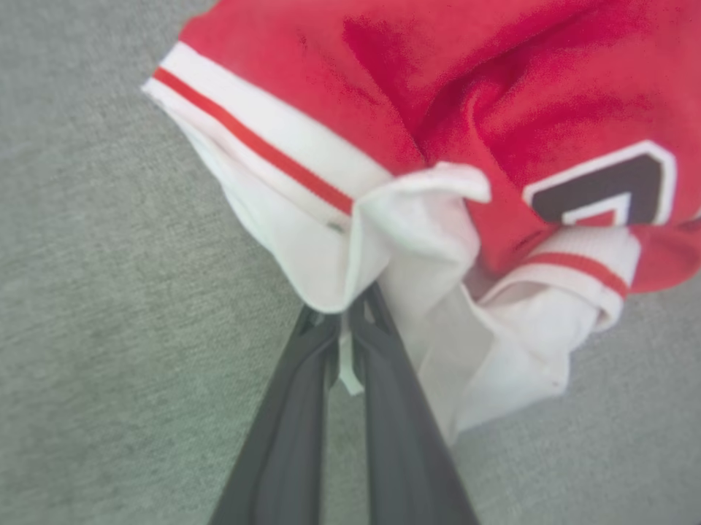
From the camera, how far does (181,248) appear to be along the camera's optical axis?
10.4 cm

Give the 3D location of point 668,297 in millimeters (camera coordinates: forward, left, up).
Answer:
(118, -112, -13)

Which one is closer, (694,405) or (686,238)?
(686,238)

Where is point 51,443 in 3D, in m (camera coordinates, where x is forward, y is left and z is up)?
(0.104, 0.087, -0.053)

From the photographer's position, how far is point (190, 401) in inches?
4.16

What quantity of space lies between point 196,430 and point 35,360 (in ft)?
0.165

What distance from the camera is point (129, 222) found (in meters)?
0.104

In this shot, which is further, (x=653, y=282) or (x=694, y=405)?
(x=694, y=405)

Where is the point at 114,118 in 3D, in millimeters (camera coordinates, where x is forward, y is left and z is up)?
(104, 70, 43)

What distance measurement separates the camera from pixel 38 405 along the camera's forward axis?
103 mm

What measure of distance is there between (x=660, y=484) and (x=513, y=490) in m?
0.060

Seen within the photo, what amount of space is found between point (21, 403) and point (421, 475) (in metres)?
0.117

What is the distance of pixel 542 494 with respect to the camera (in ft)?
0.388

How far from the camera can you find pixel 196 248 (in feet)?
0.343

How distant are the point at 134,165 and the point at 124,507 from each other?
101mm

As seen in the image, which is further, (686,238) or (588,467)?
(588,467)

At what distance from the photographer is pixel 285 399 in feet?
0.211

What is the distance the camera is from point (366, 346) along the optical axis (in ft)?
0.245

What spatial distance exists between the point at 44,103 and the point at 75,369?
0.079 meters

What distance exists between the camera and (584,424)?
0.118m

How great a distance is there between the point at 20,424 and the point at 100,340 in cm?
3.5
